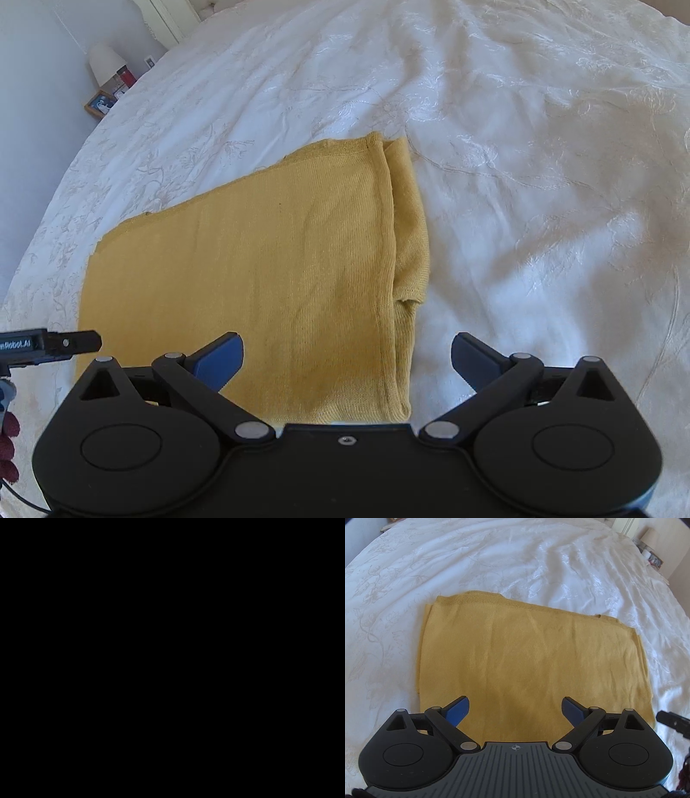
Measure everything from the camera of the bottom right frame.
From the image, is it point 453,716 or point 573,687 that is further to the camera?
point 573,687

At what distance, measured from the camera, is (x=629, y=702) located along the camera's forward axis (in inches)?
8.52

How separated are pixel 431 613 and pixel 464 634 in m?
0.069

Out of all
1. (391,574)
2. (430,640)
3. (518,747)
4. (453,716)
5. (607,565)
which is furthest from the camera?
(607,565)

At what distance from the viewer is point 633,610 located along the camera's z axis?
1.121ft

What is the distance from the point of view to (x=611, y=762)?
0.045 m

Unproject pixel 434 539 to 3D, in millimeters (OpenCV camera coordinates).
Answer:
(-245, -370, 332)

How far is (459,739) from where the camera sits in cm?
6.5

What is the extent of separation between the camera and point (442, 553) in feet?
0.992

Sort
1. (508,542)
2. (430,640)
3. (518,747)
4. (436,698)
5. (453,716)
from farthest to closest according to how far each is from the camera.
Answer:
(508,542)
(430,640)
(436,698)
(453,716)
(518,747)

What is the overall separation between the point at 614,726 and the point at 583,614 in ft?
0.803

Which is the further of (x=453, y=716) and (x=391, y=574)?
(x=391, y=574)

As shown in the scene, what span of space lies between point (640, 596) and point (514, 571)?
43.9 centimetres

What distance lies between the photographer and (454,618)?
8.85 inches

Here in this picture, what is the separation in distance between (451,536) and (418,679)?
1.477 ft

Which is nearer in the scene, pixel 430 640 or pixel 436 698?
pixel 436 698

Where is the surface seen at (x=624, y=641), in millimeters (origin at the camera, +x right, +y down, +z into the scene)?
(216, -41, 265)

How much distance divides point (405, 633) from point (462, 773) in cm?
23.6

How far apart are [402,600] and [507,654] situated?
8.84 inches

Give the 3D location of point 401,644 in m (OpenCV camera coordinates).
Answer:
(-0.172, -0.027, 0.196)

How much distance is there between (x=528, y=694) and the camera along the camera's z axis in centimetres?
20.1

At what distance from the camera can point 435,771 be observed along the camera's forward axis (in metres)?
0.043

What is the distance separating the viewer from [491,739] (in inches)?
6.78
